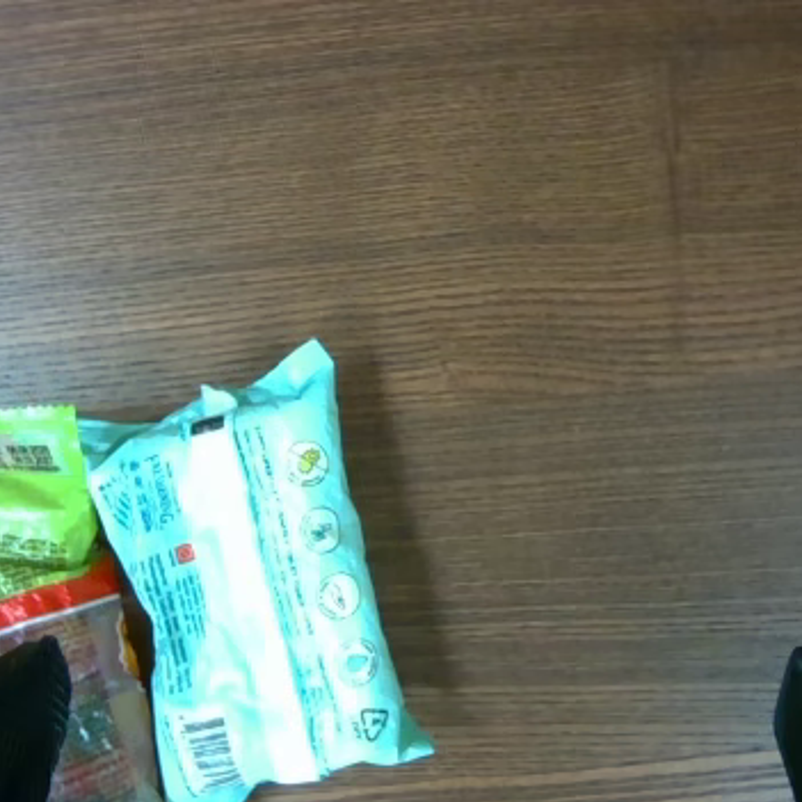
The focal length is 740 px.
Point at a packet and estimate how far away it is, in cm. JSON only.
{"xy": [218, 487], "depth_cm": 20.7}
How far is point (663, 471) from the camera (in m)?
0.232
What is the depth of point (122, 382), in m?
0.237
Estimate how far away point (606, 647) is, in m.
0.232
